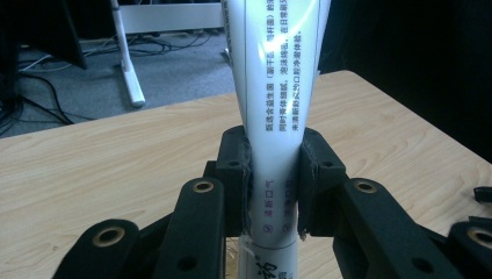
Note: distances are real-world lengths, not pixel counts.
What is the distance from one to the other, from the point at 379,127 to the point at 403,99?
1.08 m

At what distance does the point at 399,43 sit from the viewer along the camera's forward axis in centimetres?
131.5

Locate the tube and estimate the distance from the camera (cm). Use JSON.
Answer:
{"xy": [278, 87], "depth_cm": 8.5}

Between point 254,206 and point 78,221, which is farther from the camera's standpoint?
point 78,221

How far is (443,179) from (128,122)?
532 millimetres

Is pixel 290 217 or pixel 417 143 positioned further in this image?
pixel 417 143

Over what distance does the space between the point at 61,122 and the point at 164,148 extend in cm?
119.2

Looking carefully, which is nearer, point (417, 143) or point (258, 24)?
point (258, 24)

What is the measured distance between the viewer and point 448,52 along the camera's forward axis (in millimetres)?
1153

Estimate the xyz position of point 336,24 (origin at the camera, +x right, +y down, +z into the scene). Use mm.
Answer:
(535, -683, 1493)

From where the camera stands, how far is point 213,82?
1.68m

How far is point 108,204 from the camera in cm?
30.8

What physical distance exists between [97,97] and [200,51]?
2.815ft

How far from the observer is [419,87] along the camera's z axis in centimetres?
129.6

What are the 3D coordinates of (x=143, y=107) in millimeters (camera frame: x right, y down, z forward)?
(-577, -181, 1411)

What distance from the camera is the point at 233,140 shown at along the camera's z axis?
0.09 m

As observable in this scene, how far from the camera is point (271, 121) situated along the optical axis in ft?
0.29

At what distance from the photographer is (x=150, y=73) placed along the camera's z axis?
165.9 cm
